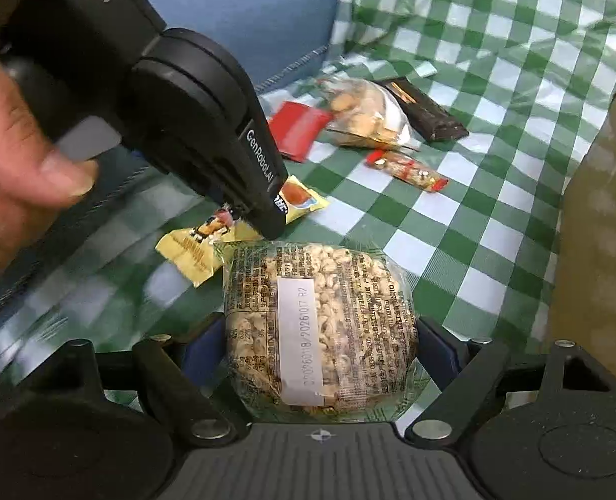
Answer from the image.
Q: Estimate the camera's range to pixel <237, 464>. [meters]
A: approximately 0.050 meters
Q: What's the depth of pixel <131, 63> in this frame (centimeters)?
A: approximately 8.1 centimeters
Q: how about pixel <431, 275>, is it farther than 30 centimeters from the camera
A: no
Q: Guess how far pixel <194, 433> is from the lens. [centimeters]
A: approximately 5.8 centimeters
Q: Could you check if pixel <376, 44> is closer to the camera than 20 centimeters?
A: no
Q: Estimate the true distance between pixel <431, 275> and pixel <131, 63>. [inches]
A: approximately 8.7 inches
